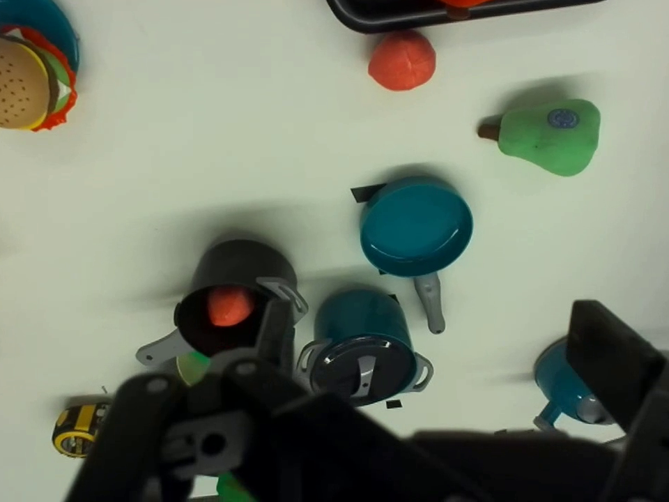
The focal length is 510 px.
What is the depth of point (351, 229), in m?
0.54
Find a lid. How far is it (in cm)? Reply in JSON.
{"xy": [362, 368], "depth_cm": 52.4}
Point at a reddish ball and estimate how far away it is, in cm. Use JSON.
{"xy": [402, 60], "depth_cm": 39.2}
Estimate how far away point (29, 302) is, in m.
0.58
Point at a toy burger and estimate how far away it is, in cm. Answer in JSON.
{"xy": [12, 74], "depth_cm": 37.2}
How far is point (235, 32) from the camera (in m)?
0.42
